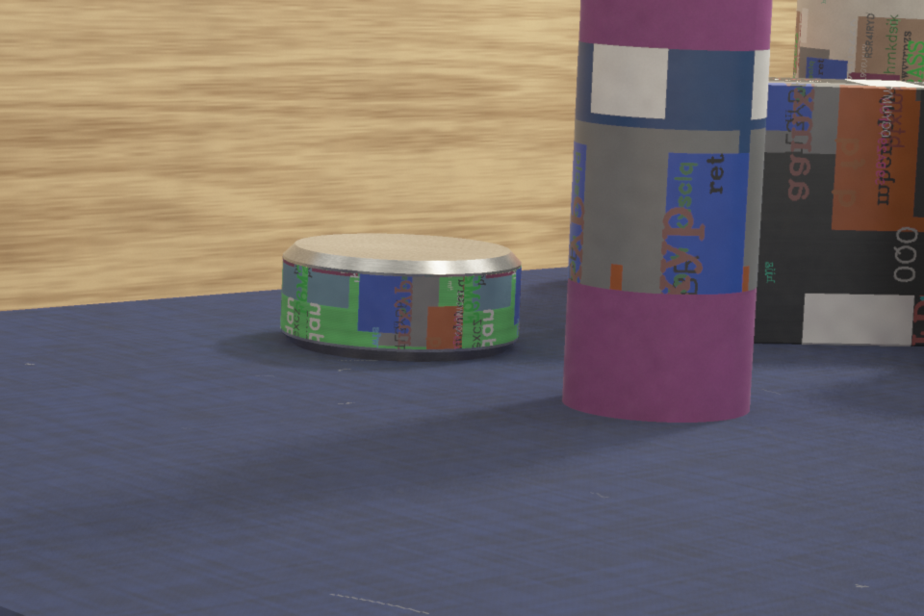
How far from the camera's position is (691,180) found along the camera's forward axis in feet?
2.745

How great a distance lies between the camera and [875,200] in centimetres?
101.1

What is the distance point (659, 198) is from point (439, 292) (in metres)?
0.123

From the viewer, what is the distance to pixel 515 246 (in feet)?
5.394

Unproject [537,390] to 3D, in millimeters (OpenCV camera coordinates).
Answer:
(25, 27, 895)

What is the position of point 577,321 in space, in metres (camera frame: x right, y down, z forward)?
(0.036, 0.004, 0.860)

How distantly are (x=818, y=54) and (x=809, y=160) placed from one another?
149 millimetres

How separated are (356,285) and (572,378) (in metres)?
0.106

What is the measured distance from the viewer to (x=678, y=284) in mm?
841

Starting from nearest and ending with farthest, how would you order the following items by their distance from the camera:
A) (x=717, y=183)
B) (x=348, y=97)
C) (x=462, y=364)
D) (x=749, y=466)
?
(x=749, y=466), (x=717, y=183), (x=462, y=364), (x=348, y=97)

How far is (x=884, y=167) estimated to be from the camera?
1010 mm

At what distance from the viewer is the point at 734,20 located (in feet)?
2.736

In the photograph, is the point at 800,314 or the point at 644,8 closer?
the point at 644,8

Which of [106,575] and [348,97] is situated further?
[348,97]

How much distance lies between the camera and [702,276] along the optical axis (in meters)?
0.842

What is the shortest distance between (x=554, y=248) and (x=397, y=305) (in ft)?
2.419

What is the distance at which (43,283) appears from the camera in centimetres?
142.1
